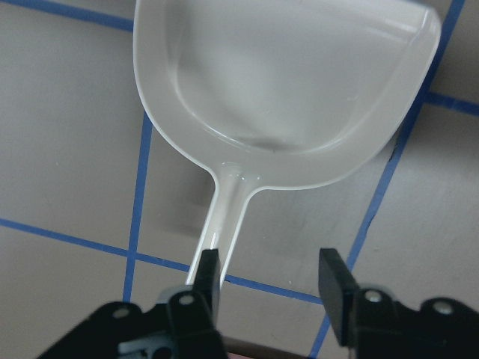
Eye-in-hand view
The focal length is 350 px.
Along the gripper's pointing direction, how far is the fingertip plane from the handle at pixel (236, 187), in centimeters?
It's 13.2 cm.

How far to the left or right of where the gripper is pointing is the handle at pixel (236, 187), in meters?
0.022 m left, approximately.

